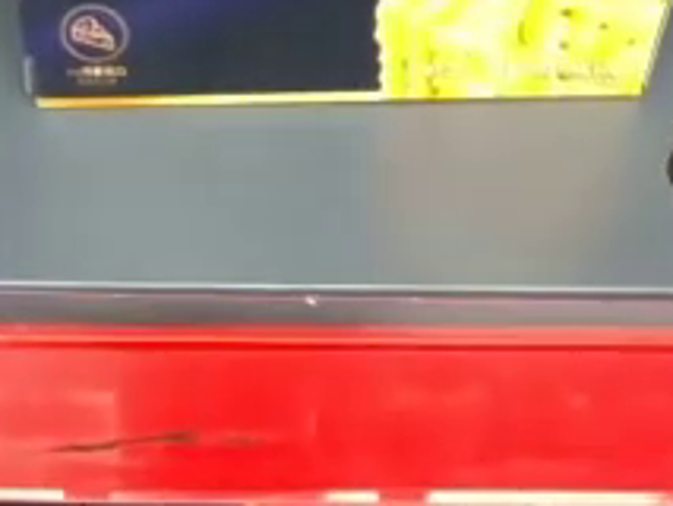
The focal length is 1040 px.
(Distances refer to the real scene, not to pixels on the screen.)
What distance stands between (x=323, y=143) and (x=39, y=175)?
0.222 ft

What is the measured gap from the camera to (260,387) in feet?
0.704

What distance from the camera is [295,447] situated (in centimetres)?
22.2

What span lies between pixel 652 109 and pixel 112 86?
0.135m

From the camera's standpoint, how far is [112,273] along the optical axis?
0.213 meters

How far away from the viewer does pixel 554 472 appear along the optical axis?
0.751 feet

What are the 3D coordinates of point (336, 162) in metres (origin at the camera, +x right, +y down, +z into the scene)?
(-0.001, -0.021, 0.243)

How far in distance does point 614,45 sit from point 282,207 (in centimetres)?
9.3

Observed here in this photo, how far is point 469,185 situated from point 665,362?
0.184 ft

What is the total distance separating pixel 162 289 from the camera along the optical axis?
21.1cm

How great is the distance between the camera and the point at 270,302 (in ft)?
0.696

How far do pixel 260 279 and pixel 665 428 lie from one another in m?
0.089

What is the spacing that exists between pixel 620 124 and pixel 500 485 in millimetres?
94

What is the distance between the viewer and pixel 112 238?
0.723 feet

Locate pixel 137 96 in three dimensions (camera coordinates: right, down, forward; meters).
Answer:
(-0.050, -0.039, 0.251)

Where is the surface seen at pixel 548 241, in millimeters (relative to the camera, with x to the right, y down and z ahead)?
(45, -3, 229)

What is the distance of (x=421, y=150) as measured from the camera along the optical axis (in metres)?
0.249

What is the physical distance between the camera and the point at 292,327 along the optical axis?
0.701 ft
